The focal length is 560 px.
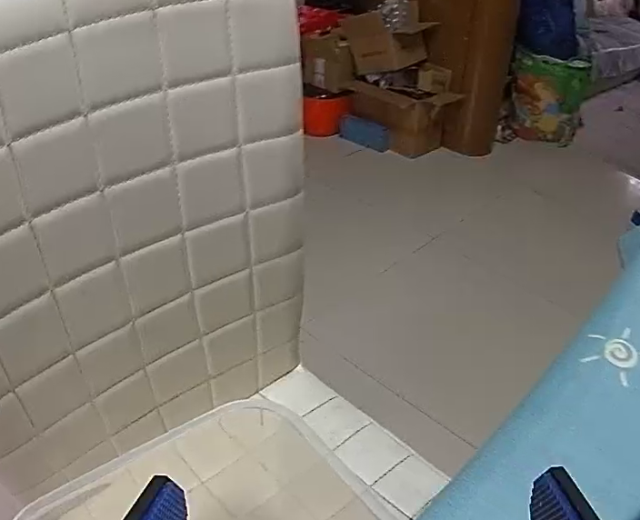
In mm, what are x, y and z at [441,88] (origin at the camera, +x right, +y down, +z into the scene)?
(471, -694, 2132)

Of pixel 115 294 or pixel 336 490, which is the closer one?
pixel 336 490

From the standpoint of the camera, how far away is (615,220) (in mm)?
1944

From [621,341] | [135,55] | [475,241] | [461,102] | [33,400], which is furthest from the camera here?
[461,102]

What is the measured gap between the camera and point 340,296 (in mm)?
1519

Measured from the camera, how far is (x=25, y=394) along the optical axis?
419mm

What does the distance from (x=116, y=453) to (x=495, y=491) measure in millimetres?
439

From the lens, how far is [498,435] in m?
0.261

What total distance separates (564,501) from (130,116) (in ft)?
1.309

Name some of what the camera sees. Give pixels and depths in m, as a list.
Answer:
- blue tablecloth (541, 442): 0.249 m

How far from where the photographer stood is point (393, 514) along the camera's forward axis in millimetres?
367

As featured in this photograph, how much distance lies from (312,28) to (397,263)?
113.4 cm

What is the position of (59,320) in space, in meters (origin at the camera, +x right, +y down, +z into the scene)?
(-0.216, 0.044, 0.425)

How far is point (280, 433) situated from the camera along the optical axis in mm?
445

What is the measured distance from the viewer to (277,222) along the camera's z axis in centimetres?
53.7

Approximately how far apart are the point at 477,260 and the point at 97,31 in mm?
1472

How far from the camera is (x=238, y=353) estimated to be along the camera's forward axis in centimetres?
59.9

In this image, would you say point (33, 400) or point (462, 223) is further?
point (462, 223)
